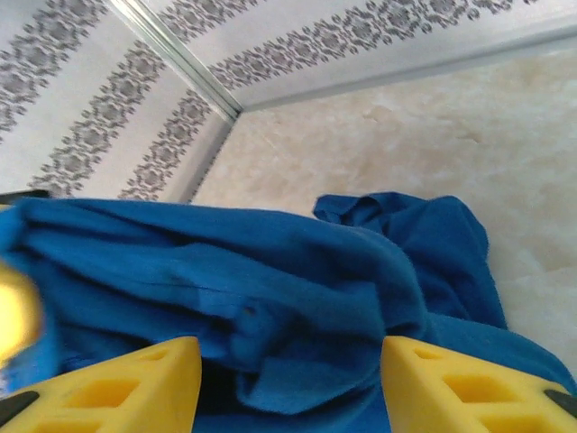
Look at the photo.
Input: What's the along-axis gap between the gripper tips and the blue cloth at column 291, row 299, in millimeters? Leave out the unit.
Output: 7
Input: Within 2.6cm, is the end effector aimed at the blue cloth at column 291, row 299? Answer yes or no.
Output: Yes.
